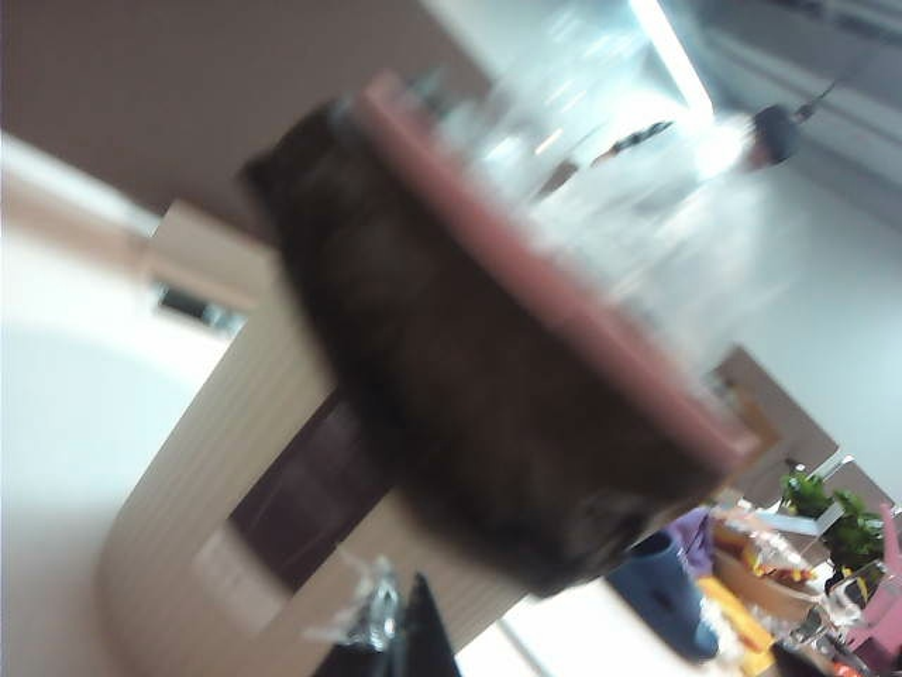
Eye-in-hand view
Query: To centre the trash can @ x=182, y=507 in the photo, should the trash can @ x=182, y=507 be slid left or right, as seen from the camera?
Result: right
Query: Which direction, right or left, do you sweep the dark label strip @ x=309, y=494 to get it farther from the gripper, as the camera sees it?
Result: left
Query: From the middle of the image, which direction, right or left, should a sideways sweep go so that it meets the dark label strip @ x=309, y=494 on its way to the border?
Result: left
